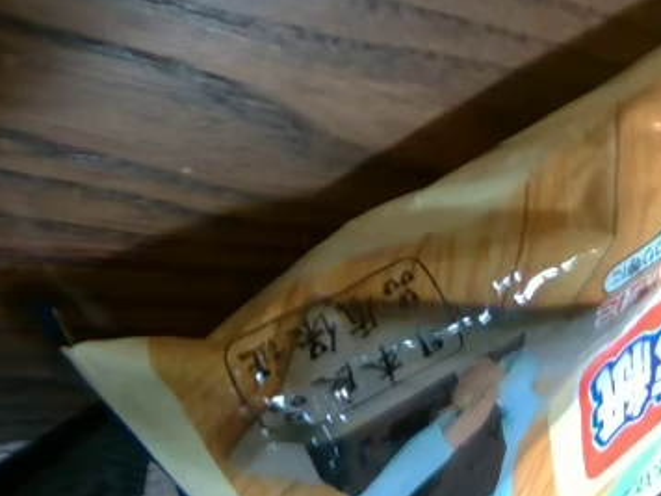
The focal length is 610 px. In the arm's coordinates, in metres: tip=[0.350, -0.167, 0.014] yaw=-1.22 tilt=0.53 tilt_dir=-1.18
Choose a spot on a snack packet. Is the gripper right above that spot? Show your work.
Snack packet: pixel (429, 398)
Where the gripper would land: (394, 425)
Offset right in the image ≈ 0.000 m
Offset up in the image ≈ 0.013 m
Image right, in the arm's axes = (cos(yaw), sin(yaw)) = (cos(-1.22), sin(-1.22)) = (0.344, -0.939)
Image up, in the arm's axes = (-sin(yaw), cos(yaw)) = (0.939, 0.344)
Move = offset right · image right + offset up · image up = 0.000 · (0.344, -0.939) + 0.013 · (0.939, 0.344) = (0.012, 0.004) m
Goal = tip + move = (0.350, -0.167) + (0.012, 0.004) = (0.362, -0.163) m
Length of the move = √(0.012² + 0.004²) = 0.013 m
Lined up (within 0.02 m)? 0.013 < 0.02, so yes
